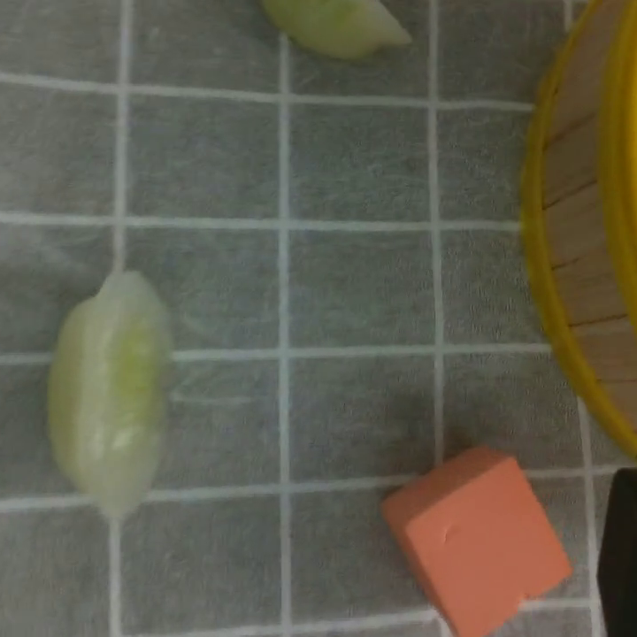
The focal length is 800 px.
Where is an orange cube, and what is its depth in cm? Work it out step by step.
Position in the image: (467, 520)
Edge pixels: (417, 576), (541, 506)
Apparent size = √((541 - 417)² + (576 - 506)²) = 142 px
Actual size ≈ 3.9 cm
Distance from the camera = focal length × actual size / apparent size = 800 × 3.9 / 142 = 22.0 cm
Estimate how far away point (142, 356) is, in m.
0.23
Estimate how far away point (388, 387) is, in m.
0.25
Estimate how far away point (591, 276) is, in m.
0.23
